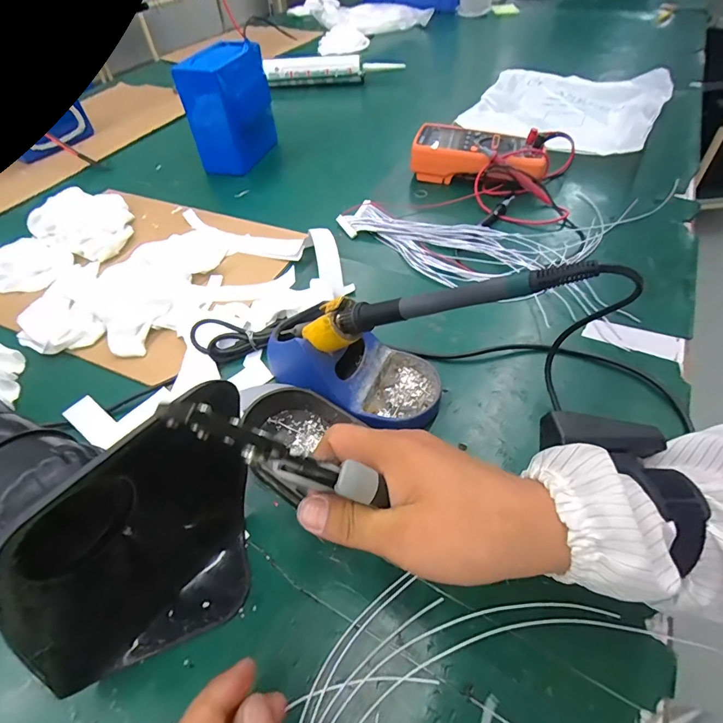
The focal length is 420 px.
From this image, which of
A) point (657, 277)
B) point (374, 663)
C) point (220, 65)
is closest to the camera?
point (374, 663)

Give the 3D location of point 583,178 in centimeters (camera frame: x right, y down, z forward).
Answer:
(31.4, -25.8, 58.7)

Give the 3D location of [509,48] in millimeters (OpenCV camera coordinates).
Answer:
(391, -829, 1099)

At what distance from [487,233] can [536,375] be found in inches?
8.22

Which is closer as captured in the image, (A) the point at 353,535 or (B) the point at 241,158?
(A) the point at 353,535

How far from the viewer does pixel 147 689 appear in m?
0.25

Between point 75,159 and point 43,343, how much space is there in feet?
1.40

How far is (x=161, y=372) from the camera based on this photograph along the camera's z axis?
1.311 ft

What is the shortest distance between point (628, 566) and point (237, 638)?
0.742 feet

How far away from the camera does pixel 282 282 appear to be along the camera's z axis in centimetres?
45.0

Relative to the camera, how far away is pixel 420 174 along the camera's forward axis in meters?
0.60

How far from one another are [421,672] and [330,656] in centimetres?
5.5

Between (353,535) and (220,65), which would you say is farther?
(220,65)

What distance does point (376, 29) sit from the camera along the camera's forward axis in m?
1.01

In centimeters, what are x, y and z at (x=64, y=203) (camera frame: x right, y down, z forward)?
(-38.4, -20.5, 53.7)

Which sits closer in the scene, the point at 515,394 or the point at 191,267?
the point at 515,394

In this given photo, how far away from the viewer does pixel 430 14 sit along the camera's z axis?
102.6 centimetres

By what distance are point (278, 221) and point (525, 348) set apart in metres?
0.40

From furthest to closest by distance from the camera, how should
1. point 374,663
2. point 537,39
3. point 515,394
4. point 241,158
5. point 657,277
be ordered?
point 537,39, point 241,158, point 657,277, point 515,394, point 374,663

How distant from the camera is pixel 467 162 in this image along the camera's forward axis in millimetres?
559

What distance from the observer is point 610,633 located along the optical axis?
24.4 centimetres

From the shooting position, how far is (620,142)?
597 mm

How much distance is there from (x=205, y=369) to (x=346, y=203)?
0.34 meters
